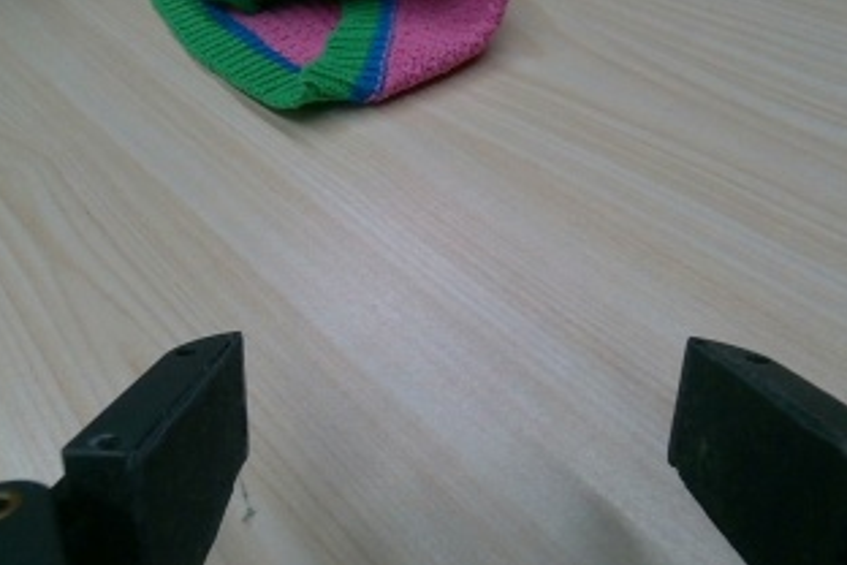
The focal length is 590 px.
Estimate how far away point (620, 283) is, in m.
0.149
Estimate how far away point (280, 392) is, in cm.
13.8
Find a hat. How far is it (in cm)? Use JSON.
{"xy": [351, 39], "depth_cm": 20.9}
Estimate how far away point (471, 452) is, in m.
0.126
